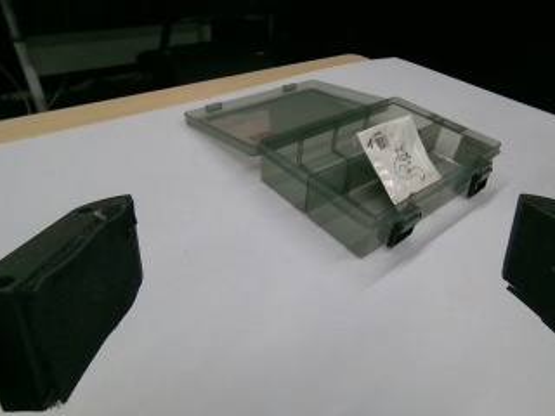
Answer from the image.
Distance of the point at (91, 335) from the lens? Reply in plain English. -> The point at (91, 335) appears at a camera distance of 0.068 m.
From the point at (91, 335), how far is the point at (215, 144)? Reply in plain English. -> The distance from the point at (91, 335) to the point at (215, 144) is 0.343 m.
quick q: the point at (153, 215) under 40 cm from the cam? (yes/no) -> Yes.
